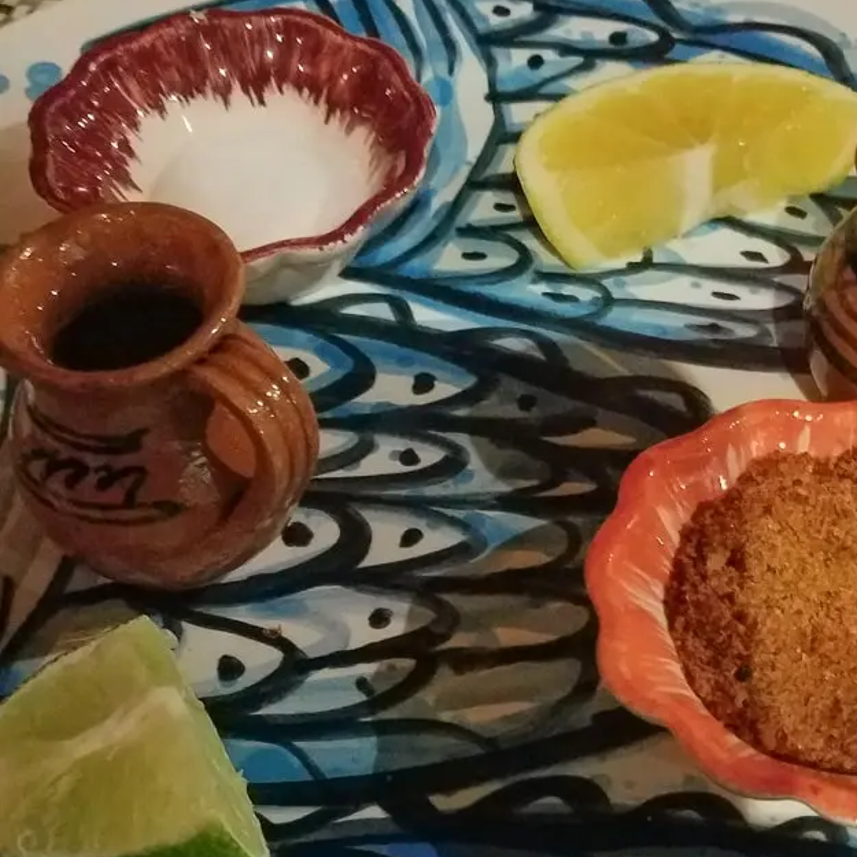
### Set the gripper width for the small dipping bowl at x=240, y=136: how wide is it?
7.0 cm

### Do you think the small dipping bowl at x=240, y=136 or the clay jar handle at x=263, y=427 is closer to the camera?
the clay jar handle

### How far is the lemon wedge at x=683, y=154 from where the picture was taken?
35.5 cm

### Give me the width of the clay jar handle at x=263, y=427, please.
1.1 cm

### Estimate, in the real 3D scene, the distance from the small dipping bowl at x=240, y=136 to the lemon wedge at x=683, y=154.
8.0 cm

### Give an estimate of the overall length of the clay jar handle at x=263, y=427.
2.9 cm

